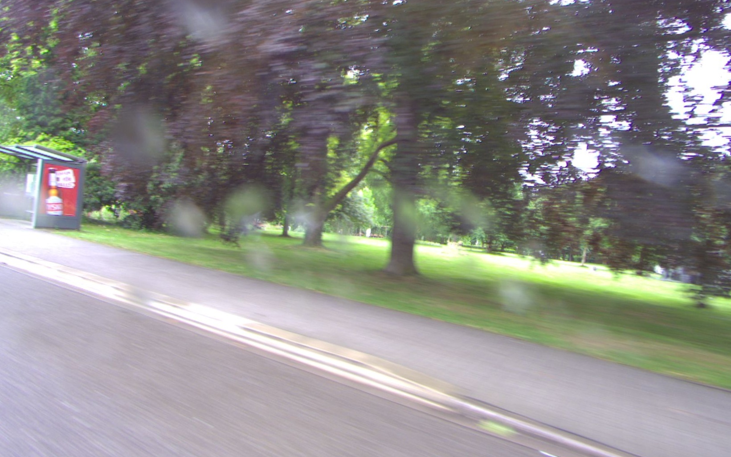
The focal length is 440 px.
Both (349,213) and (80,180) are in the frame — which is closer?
(80,180)

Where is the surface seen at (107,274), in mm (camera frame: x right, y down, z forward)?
(-4970, 845, 8349)

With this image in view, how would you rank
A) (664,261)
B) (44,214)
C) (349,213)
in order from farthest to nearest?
(349,213) > (44,214) > (664,261)

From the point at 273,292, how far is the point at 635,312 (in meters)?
9.44

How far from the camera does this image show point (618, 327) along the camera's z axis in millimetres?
8820

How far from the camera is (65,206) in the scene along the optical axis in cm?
1591

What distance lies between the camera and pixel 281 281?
976 cm

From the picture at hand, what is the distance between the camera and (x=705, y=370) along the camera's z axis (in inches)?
245

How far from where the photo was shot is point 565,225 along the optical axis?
18.3 meters

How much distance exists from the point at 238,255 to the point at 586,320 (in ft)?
35.9

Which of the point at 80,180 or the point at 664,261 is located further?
the point at 80,180

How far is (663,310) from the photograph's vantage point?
13.1 meters

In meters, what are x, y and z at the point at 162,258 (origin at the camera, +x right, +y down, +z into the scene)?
(-5.39, 0.77, 11.57)

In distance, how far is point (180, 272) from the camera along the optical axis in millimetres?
9375

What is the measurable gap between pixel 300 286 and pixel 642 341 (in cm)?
641

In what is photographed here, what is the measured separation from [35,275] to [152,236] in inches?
445

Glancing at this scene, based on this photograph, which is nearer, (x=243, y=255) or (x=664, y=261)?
(x=664, y=261)

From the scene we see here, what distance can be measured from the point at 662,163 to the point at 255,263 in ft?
34.8

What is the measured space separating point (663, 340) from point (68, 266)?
11.3 metres

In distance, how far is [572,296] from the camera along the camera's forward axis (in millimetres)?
14159

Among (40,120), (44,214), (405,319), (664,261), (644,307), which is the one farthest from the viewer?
(40,120)

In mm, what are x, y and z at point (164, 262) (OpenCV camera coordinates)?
(-4968, 812, 10765)

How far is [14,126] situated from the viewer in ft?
69.7
